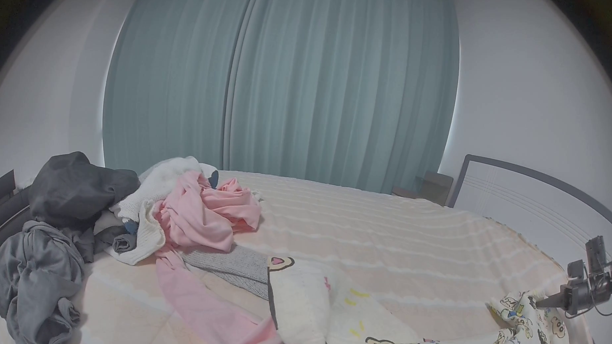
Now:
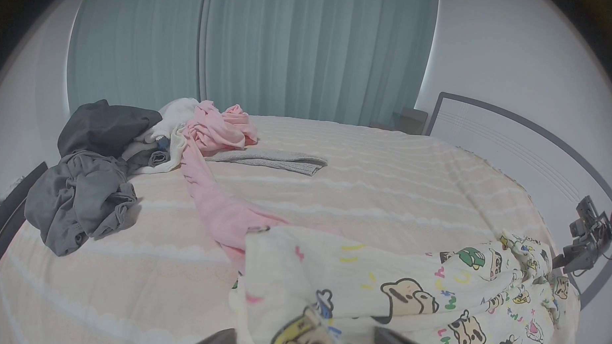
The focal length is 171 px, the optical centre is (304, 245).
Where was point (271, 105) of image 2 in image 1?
[292, 164]
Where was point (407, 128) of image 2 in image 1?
[431, 193]
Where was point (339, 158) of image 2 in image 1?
[362, 269]
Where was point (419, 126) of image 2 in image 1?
[443, 192]
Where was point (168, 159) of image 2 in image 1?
[133, 247]
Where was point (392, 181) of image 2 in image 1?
[434, 315]
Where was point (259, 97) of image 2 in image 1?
[281, 155]
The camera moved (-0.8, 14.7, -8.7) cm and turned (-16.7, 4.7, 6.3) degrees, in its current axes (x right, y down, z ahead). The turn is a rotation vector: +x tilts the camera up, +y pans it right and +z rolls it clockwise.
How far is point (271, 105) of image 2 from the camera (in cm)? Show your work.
Match in image 1: (292, 164)
Lens distortion: too large to triangulate
Depth ≈ 103.6 cm
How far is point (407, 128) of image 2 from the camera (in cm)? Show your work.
Match in image 1: (431, 193)
Lens distortion: too large to triangulate
Depth ≈ 111.9 cm
